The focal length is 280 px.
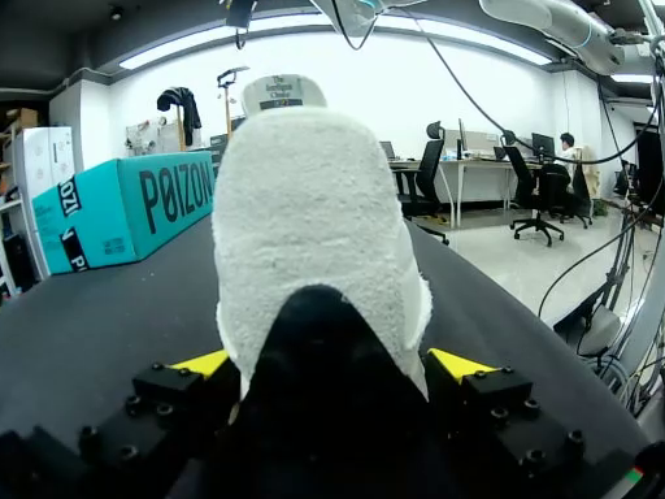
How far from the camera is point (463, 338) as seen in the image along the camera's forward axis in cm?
14.5

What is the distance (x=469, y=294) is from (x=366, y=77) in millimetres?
3323

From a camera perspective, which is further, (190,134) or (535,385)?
(190,134)

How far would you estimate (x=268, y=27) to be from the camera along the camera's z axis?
7.477 feet

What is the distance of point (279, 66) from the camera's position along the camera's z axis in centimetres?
264.2

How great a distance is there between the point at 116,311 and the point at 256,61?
336.6 cm

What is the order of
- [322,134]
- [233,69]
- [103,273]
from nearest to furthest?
[322,134] → [103,273] → [233,69]

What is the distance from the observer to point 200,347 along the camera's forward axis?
15.7 centimetres

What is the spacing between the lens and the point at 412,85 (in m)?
2.826

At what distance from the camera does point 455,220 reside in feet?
9.737

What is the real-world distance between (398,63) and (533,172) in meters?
2.008

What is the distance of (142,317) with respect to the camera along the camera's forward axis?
191mm

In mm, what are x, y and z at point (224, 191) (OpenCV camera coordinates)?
(-27, -15, 65)

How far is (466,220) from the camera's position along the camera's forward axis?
3.117 meters

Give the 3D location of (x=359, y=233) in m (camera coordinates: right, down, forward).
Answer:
(0.006, -0.004, 0.065)

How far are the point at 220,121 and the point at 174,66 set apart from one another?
1.089 metres

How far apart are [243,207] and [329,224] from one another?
2.1 centimetres

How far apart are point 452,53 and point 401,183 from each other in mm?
2158

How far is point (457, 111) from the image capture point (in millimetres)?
2958

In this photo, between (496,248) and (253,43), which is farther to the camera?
(253,43)

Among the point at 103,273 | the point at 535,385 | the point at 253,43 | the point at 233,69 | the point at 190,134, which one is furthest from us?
the point at 253,43

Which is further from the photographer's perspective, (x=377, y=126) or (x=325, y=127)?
(x=377, y=126)

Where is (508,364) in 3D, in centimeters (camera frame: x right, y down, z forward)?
(9.6, 6.1, 11.6)
